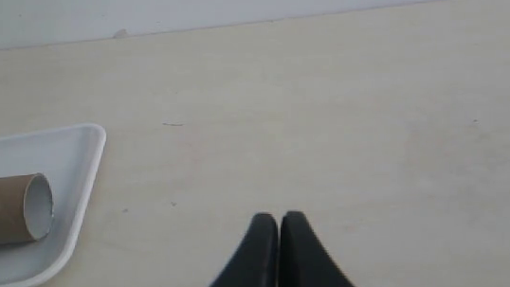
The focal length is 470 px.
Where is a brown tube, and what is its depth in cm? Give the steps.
Position in the image: (16, 205)
Edge pixels: (12, 177), (18, 242)
Apparent span = √((18 - 12)² + (242 - 177)²) = 65 px
Physical span ≈ 4.7 cm
Distance = focal length · physical span / apparent span = 470 · 4.7 / 65 = 34.0 cm
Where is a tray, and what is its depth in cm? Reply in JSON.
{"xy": [67, 152], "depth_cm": 45.1}
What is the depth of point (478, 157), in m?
0.387
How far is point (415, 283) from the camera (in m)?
0.298
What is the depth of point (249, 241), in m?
0.099
